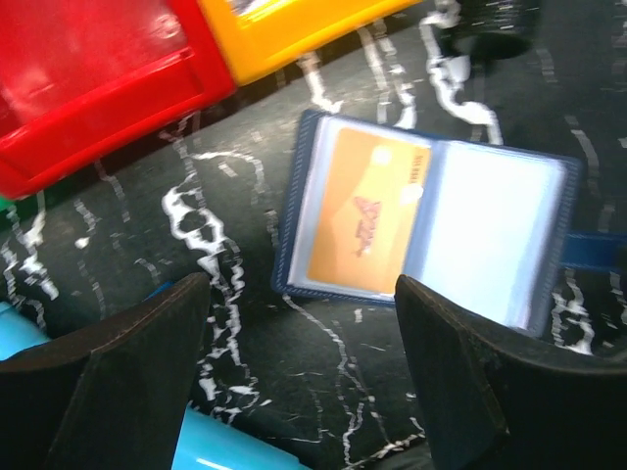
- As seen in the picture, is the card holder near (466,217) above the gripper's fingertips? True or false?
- True.
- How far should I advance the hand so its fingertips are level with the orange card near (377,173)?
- Estimated 8.4 cm.
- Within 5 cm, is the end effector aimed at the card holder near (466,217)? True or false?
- false
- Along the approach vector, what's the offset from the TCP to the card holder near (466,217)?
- Something like 6.5 cm.
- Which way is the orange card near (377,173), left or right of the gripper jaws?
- It's right for the orange card near (377,173).
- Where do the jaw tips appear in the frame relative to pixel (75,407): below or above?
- The jaw tips appear above pixel (75,407) in the frame.
